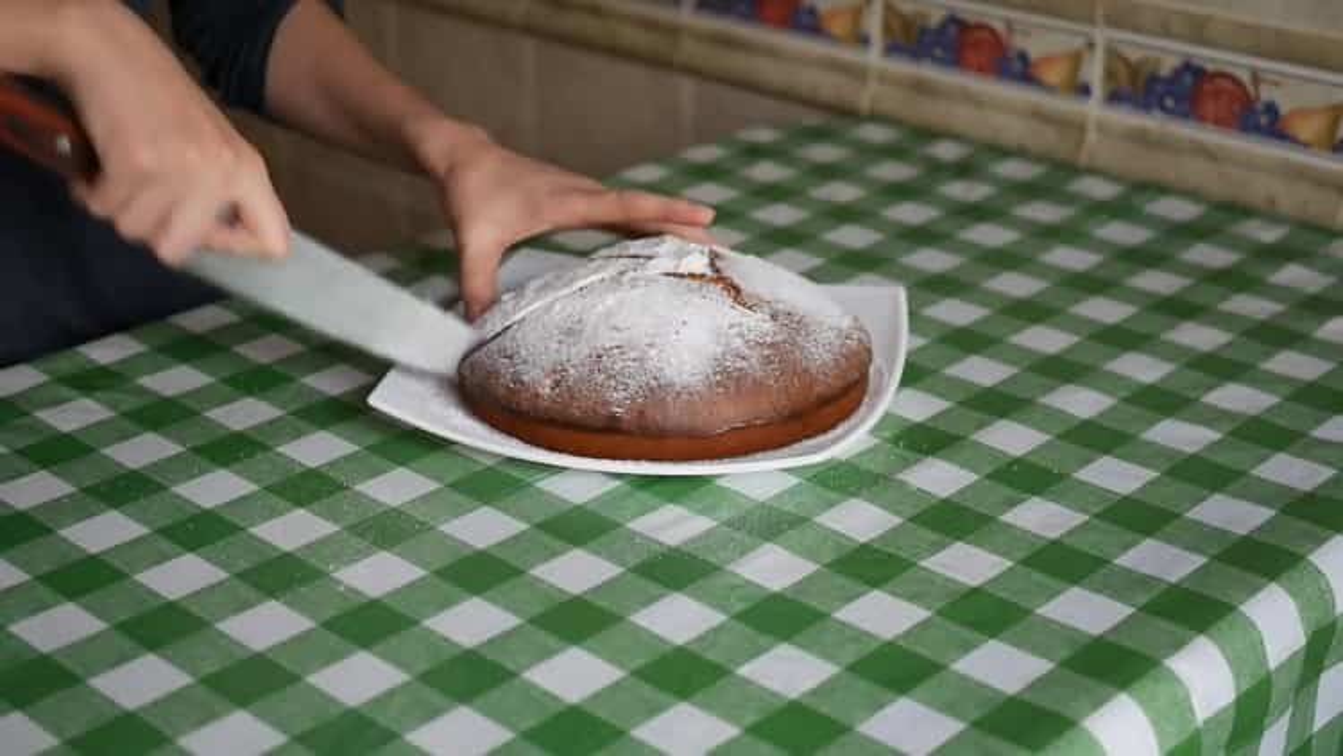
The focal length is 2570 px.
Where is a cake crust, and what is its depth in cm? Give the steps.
Position in the image: (667, 355)
Endpoints: (462, 362), (871, 352)
Size in the image = √((871 − 462)² + (362 − 352)²) = 409 px
Physical size ≈ 24.0 cm
Distance from the camera = focal length × physical size / size in the image = 2570 × 24.0 / 409 = 150.8 cm
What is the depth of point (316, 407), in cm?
158.0
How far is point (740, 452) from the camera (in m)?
1.495
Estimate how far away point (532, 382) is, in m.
1.501
